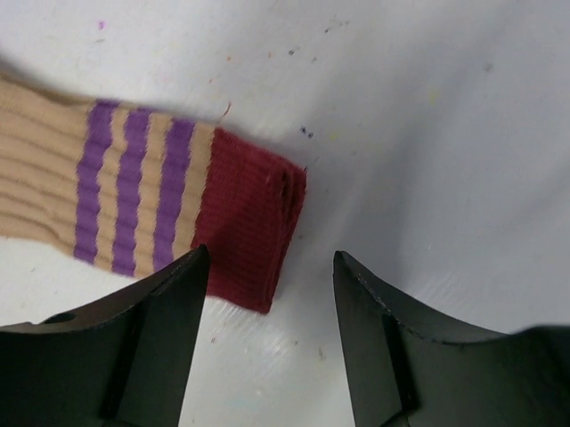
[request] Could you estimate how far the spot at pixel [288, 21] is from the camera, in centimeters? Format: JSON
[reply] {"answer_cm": 14.2}
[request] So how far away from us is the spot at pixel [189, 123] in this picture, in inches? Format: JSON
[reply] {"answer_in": 5.9}
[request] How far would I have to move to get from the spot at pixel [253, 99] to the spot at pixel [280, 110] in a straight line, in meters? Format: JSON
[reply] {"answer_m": 0.013}
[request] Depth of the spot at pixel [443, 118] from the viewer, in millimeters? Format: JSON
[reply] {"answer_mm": 141}
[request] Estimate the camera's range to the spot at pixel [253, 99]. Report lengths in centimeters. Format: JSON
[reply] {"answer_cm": 15.1}
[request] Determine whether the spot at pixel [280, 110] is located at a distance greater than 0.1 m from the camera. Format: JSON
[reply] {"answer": true}
